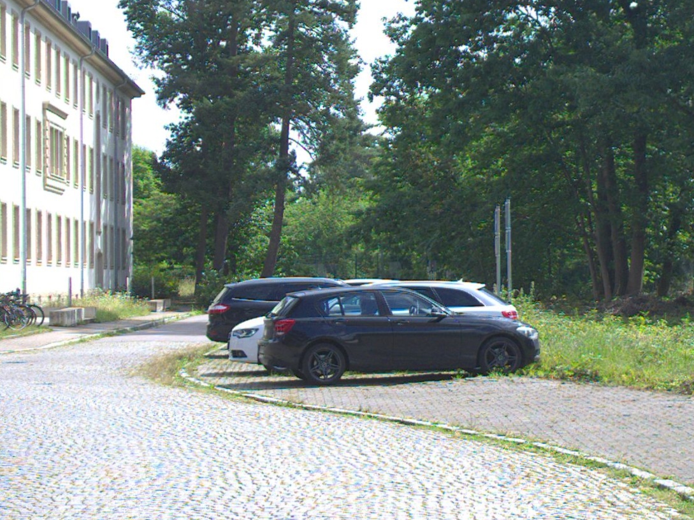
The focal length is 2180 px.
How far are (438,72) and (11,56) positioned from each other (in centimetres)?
1513

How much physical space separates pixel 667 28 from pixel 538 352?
155ft

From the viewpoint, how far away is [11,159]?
7462cm

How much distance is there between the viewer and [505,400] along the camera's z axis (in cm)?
2885

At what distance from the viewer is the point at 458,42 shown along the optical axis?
250ft

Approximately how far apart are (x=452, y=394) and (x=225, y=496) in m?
15.1

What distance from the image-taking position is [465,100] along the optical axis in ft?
262

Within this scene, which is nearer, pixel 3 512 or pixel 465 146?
pixel 3 512

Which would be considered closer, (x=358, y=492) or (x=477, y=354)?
(x=358, y=492)

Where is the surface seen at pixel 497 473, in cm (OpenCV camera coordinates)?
(121, 171, 1752)

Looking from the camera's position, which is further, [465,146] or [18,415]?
[465,146]

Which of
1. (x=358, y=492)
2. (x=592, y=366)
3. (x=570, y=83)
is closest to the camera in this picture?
(x=358, y=492)

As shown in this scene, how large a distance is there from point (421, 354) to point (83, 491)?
55.6ft

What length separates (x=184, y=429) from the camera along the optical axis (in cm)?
2254

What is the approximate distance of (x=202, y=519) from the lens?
546 inches

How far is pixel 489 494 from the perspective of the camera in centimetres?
1568

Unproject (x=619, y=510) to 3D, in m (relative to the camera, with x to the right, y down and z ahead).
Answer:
(1.85, 1.69, 14.81)

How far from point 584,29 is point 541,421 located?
52609mm

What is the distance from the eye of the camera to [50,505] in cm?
1497

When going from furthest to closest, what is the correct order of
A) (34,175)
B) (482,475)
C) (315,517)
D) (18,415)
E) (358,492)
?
(34,175), (18,415), (482,475), (358,492), (315,517)

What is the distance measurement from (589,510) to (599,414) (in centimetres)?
1091

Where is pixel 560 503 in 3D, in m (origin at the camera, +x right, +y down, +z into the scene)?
(1.49, 1.69, 15.24)

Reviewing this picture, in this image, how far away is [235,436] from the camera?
70.2 feet
